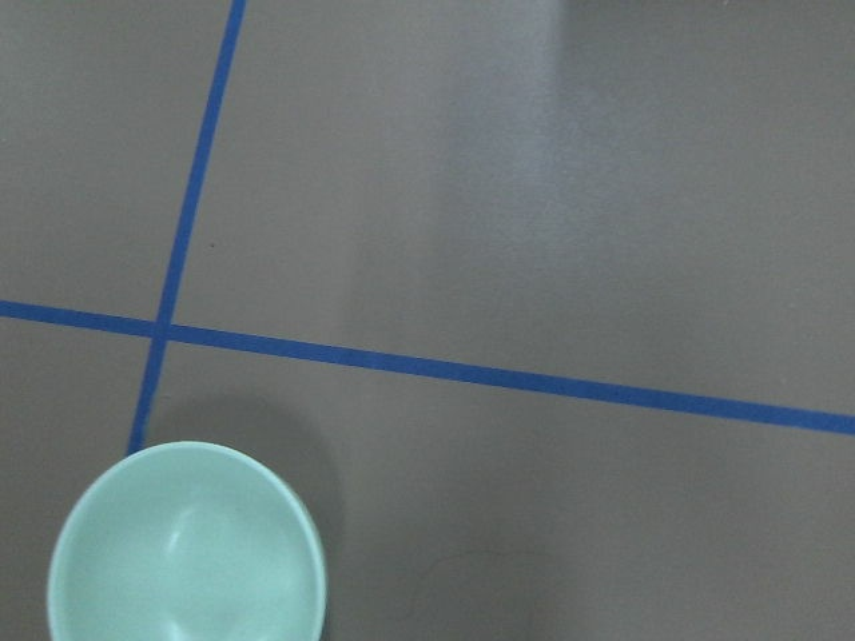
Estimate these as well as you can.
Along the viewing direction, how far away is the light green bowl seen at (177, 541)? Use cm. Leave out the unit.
34.0
